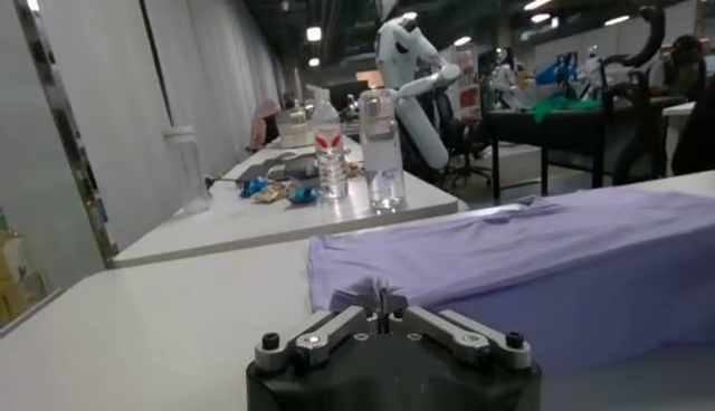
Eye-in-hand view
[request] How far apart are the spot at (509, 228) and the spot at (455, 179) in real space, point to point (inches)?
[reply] about 144.6 in
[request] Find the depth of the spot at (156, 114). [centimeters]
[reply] about 260.6 cm
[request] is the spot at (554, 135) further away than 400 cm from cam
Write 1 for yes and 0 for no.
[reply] 0
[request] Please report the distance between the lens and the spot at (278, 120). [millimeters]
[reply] about 2201 mm
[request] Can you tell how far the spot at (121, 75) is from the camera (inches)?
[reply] about 87.9 in
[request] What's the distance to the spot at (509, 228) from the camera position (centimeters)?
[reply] about 48.0 cm
